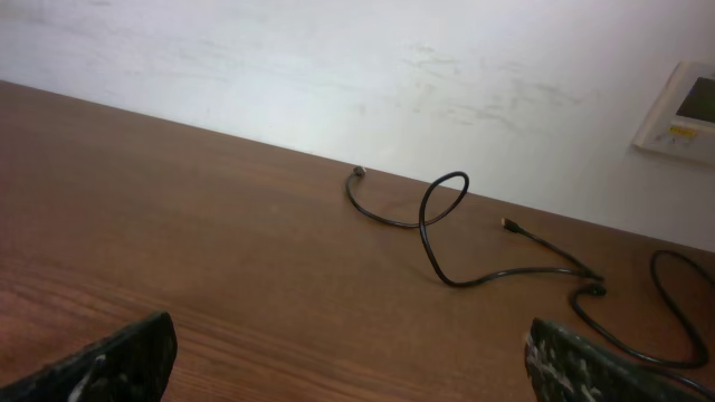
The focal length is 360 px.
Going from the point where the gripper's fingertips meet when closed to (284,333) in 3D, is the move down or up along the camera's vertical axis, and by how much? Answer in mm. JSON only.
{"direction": "down", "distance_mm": 76}

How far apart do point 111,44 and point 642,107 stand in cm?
85.4

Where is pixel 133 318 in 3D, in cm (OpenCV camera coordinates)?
(-17.5, 9.5, 28.5)

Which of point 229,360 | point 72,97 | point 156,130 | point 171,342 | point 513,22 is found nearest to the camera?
point 171,342

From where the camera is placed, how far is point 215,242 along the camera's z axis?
38.4cm

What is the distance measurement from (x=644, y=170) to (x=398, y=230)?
41.5cm

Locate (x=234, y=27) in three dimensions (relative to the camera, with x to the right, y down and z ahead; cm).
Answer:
(-19.0, -27.3, 57.0)

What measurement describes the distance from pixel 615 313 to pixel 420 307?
23.7 cm

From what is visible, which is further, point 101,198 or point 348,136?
point 348,136

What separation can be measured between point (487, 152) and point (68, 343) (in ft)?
1.86

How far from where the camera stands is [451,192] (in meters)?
0.61

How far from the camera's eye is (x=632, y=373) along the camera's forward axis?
0.209 ft

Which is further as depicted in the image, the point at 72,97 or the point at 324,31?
the point at 72,97

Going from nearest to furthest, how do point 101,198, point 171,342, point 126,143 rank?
point 171,342 → point 101,198 → point 126,143

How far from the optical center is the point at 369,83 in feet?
1.88

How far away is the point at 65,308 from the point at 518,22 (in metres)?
0.61

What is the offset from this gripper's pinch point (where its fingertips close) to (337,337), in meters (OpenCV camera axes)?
(-0.014, 0.082, 0.212)

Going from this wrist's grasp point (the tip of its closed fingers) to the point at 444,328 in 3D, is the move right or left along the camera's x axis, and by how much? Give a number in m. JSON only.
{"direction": "right", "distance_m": 0.084}

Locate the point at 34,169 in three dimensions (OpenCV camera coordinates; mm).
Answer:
(-394, -38, 441)

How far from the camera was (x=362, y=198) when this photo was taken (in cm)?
53.6

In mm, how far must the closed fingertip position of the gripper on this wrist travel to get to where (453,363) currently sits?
249

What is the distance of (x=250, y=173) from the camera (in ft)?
1.76

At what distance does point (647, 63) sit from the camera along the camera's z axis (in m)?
0.50

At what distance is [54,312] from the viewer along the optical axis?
0.28 m

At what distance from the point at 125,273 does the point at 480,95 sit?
514 mm

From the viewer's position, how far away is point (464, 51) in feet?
1.74

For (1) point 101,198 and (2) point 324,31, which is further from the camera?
(2) point 324,31
